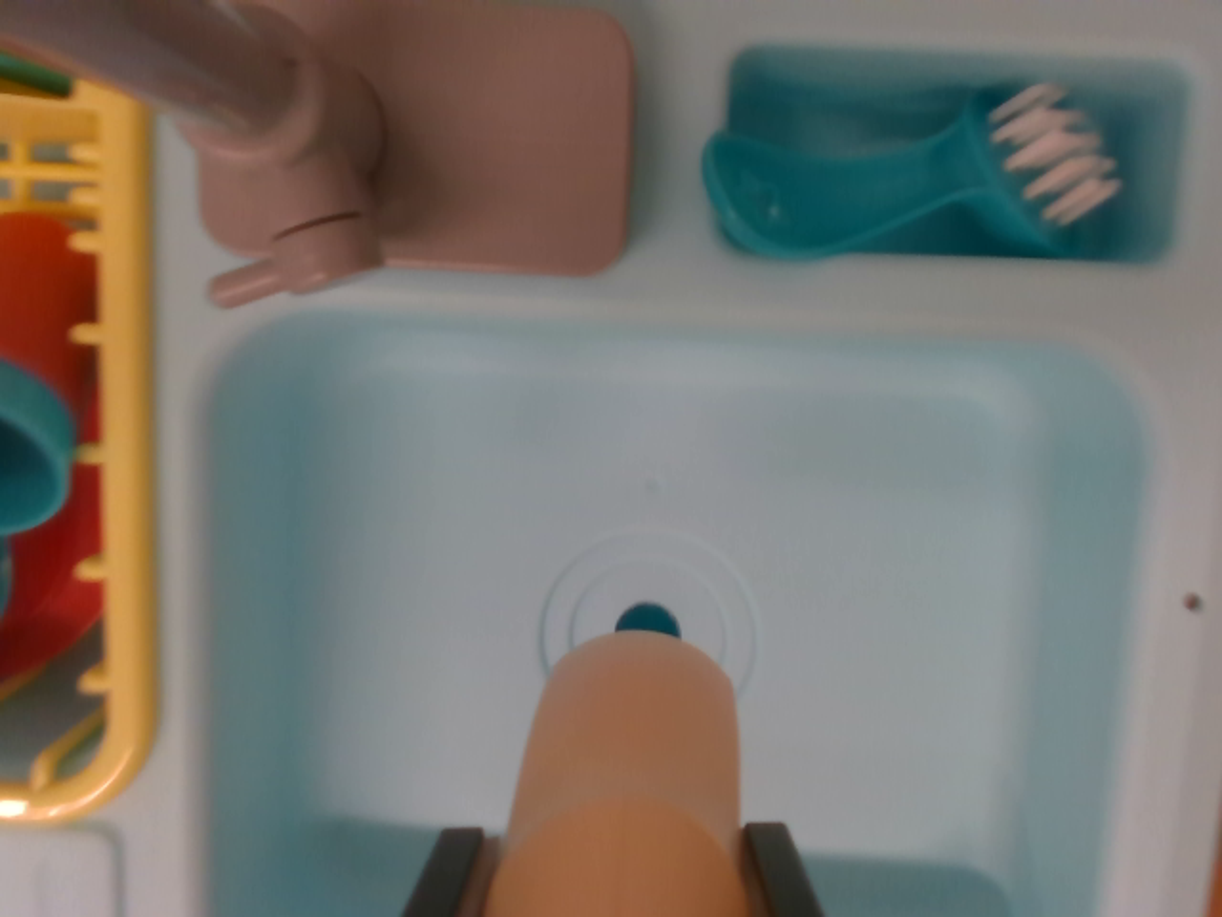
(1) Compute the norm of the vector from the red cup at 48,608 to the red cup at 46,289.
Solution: 8.9 cm
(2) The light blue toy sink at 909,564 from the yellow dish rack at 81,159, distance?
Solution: 21.7 cm
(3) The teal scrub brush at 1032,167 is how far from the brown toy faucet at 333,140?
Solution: 14.5 cm
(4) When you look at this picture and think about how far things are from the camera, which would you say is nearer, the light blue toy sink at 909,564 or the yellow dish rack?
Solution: The yellow dish rack
